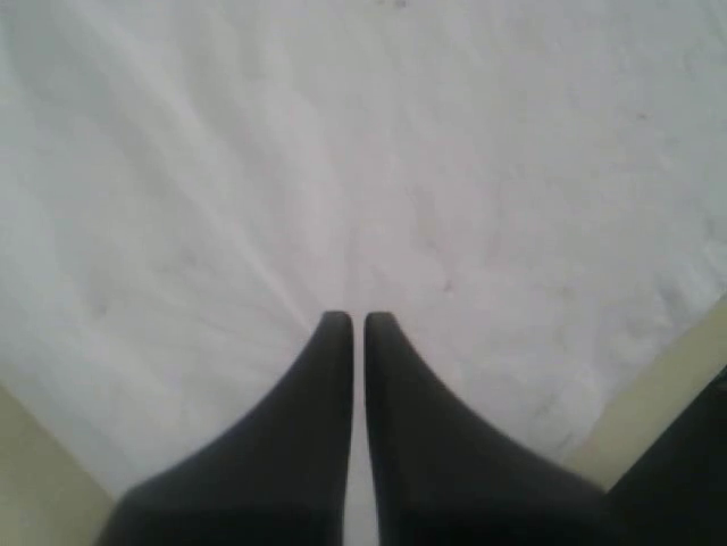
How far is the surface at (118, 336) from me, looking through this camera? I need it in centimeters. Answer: 19.9 cm
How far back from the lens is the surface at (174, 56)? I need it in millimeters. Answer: 199 mm
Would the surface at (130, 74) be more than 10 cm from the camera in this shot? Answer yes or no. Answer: yes
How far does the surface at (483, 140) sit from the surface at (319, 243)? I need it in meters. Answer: 0.084 m
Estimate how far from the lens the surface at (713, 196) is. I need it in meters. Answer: 0.282 m
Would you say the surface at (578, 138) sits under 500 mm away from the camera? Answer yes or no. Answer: yes
